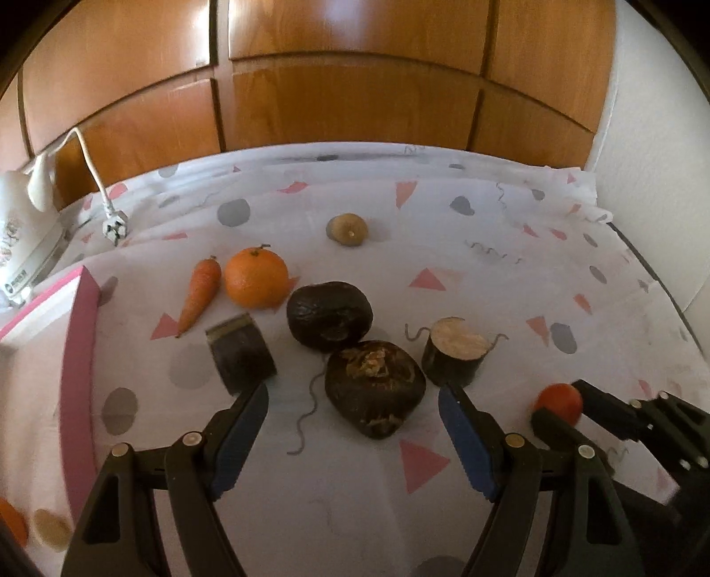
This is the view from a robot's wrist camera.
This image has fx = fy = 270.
estimated width of the small brown fruit located at 347,229 = 3.5 centimeters
the dark wrinkled fruit located at 373,393 distance from viewpoint = 11.1 centimeters
closest between the small brown fruit located at 347,229 and the carrot = the carrot
